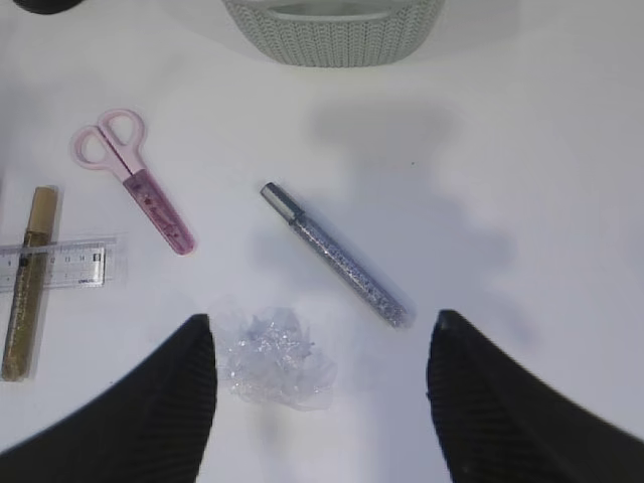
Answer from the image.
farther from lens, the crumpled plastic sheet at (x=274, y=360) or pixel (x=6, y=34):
Pixel (x=6, y=34).
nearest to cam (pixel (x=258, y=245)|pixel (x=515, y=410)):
Pixel (x=515, y=410).
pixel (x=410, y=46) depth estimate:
33.5cm.
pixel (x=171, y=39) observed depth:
38.1cm.
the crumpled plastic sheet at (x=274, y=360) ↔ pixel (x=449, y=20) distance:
27.4cm.
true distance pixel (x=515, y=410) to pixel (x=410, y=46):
29.9cm.
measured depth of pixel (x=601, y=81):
34.8cm.
